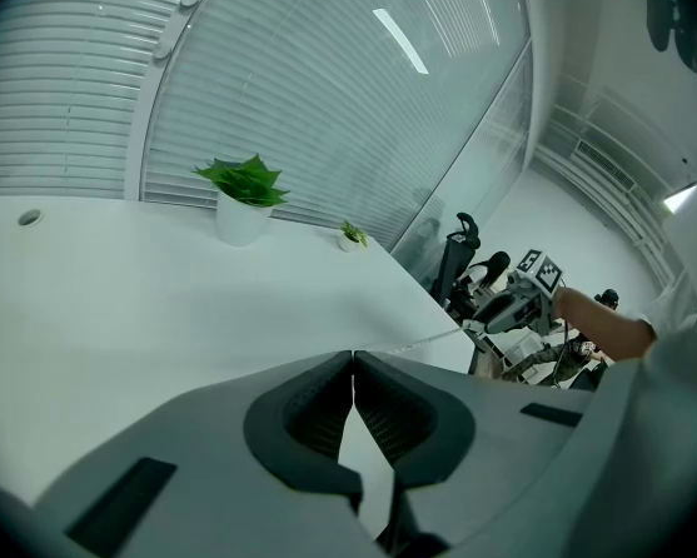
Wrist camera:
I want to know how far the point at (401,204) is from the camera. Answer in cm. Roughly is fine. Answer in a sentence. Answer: In camera coordinates, the point at (401,204) has a depth of 84cm.
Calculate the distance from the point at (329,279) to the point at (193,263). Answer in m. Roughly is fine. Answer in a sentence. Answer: The point at (329,279) and the point at (193,263) sit about 0.28m from each other.
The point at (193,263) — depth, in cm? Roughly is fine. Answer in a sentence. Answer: From the viewpoint of this photo, the point at (193,263) is 26cm away.
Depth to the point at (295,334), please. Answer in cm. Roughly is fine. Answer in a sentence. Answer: In camera coordinates, the point at (295,334) has a depth of 29cm.
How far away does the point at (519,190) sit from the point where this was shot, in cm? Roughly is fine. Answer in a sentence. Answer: The point at (519,190) is at a depth of 196cm.
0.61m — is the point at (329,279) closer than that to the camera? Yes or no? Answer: Yes.
